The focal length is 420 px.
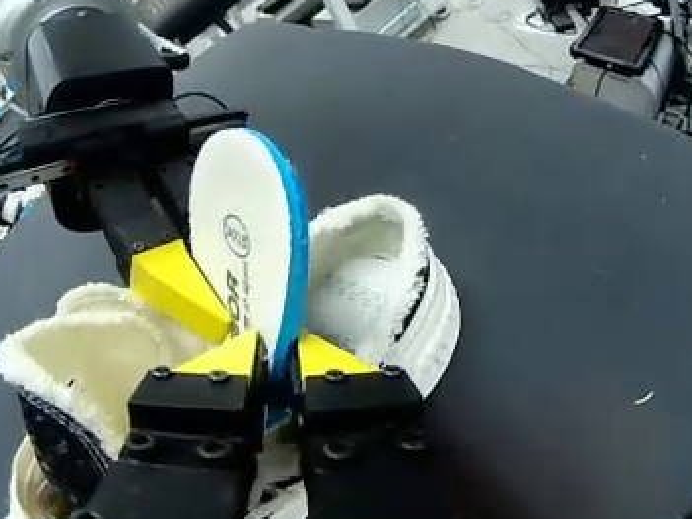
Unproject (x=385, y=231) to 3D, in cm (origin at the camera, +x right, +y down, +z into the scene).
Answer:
(1.5, -1.1, 16.2)

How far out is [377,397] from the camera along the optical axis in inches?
3.34

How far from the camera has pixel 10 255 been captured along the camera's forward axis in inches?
16.96

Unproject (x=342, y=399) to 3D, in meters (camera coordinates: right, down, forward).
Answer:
(0.000, 0.029, 0.084)

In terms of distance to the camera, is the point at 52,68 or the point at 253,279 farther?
the point at 52,68

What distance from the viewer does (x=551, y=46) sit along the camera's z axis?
1.376 metres

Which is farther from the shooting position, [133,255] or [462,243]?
[462,243]

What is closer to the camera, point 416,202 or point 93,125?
point 93,125

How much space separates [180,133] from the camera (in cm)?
16.6

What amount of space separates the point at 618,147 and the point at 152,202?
221 mm

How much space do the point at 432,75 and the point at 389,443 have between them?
25.7 cm

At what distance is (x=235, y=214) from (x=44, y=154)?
9.5 cm

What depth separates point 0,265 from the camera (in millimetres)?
429

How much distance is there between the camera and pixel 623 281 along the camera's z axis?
0.485ft

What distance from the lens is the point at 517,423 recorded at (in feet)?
0.461

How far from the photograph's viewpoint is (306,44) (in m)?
0.382

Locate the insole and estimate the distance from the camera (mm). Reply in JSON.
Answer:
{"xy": [245, 235], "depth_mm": 109}

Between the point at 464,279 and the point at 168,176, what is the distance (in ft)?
0.445
